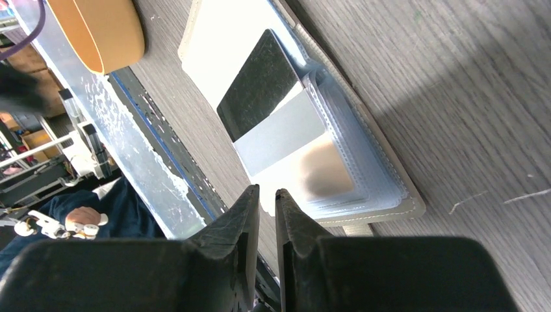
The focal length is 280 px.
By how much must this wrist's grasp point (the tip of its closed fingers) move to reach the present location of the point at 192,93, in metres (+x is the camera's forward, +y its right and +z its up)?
(0.091, -0.066, 0.074)

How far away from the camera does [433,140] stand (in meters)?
0.109

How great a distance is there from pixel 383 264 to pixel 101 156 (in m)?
1.049

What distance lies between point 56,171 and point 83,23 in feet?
2.943

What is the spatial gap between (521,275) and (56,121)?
4164 millimetres

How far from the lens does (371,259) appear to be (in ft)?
0.109

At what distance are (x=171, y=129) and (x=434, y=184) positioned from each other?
282mm

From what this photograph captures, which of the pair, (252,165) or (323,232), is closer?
(323,232)

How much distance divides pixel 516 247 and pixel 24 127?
13.937ft

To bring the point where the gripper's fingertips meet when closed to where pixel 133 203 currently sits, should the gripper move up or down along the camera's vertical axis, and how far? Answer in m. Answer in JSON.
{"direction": "down", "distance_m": 0.151}

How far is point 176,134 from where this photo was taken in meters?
0.323

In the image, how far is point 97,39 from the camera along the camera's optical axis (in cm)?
21.7

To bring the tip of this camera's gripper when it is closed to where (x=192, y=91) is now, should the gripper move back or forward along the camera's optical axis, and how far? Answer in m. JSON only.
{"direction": "forward", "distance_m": 0.089}

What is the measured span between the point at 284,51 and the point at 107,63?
0.597 feet

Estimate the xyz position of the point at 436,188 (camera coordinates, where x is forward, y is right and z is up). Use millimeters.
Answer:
(119, 70, -12)

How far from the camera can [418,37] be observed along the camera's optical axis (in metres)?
0.095

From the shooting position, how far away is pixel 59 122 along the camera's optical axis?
10.816ft

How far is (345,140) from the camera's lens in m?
0.123

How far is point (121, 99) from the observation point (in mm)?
400

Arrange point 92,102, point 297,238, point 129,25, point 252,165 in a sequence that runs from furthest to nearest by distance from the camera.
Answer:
point 92,102, point 129,25, point 252,165, point 297,238

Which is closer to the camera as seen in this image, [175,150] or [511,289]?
[511,289]

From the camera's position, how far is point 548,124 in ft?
0.269

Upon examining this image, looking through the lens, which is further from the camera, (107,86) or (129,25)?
(107,86)

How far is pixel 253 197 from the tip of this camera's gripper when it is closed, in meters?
0.025

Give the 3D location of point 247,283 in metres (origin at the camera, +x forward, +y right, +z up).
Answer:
(0.092, -0.008, -0.041)

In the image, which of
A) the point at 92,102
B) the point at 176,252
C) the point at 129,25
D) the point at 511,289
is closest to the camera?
the point at 176,252

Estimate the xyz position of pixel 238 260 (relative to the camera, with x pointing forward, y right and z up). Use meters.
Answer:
(0.069, -0.008, -0.025)
